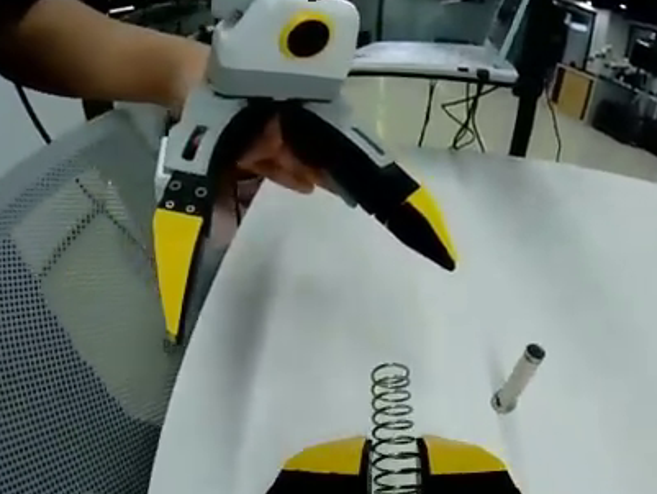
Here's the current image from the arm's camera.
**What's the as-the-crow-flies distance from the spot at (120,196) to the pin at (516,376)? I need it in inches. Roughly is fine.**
My estimate is 12 in.

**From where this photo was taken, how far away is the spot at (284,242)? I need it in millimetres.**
Somewhere near 338 mm.

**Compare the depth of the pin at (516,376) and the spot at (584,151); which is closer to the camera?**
Looks like the pin at (516,376).

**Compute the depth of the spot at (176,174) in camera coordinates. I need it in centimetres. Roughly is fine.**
I'd say 14 cm.

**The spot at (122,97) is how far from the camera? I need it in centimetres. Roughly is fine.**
Maybe 22 cm.

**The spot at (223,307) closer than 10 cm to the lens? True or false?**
False

